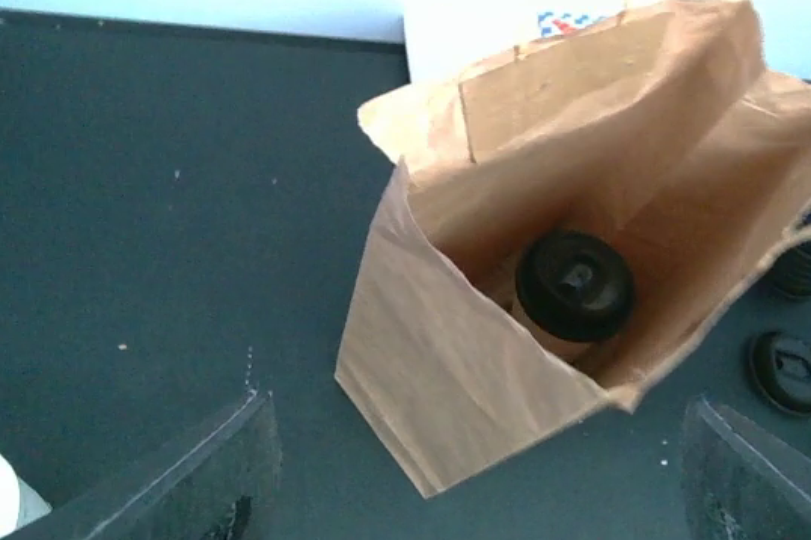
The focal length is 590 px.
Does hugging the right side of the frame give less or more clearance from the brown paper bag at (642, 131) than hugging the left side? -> less
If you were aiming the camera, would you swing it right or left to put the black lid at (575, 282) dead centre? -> right
